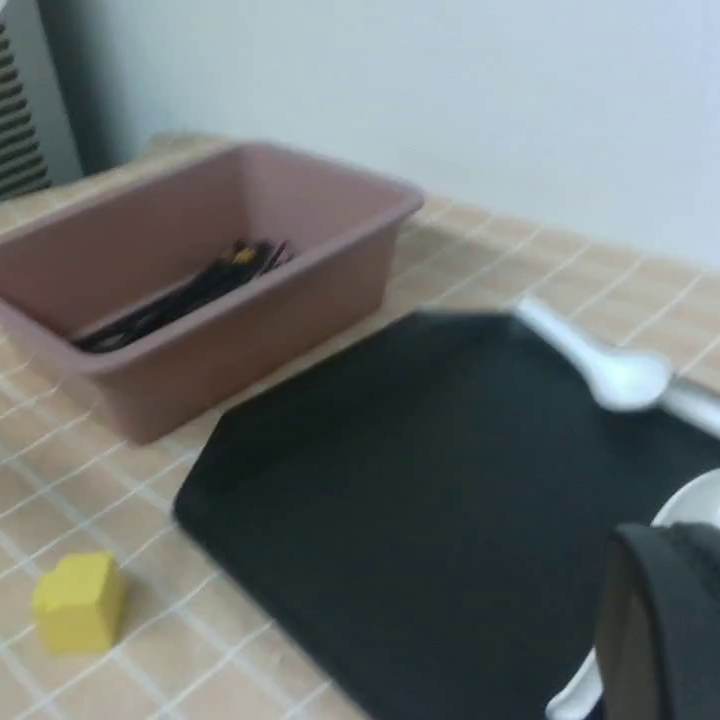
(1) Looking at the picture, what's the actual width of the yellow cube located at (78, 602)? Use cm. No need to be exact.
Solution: 5 cm.
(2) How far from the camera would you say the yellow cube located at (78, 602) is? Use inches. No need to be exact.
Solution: 18 in.
